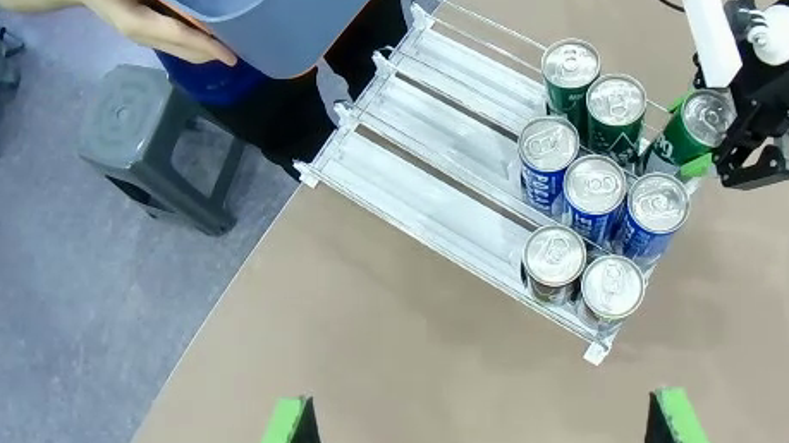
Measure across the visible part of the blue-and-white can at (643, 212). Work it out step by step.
Actual span ~ 4.6 cm
Endpoints: (626, 203), (675, 231)
Span in pixels = sqrt((675 - 626)**2 + (231 - 203)**2) = 56 px
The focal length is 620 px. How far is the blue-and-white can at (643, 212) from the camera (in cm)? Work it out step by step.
Depth = focal length * actual span / span in pixels = 620 * 4.6 / 56 = 50.9 cm
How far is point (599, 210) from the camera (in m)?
0.488
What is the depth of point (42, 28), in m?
1.963
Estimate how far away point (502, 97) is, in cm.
67.5
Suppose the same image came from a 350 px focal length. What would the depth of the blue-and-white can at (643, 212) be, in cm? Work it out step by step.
Depth = focal length * actual span / span in pixels = 350 * 4.6 / 56 = 28.7 cm
